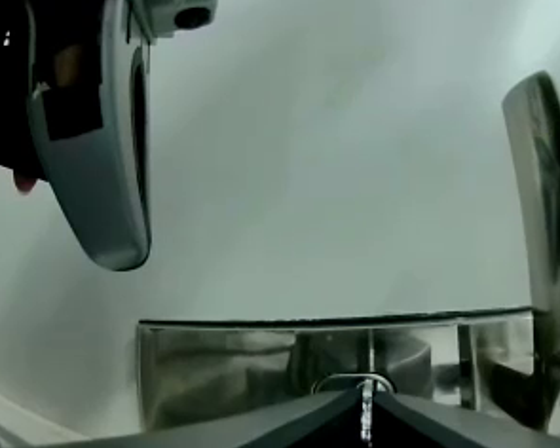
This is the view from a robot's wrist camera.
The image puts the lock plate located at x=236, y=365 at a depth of 14.2 centimetres.
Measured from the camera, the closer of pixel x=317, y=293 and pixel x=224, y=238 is pixel x=317, y=293.
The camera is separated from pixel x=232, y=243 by 17.1 centimetres.
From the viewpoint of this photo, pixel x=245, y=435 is 7.4 centimetres away.
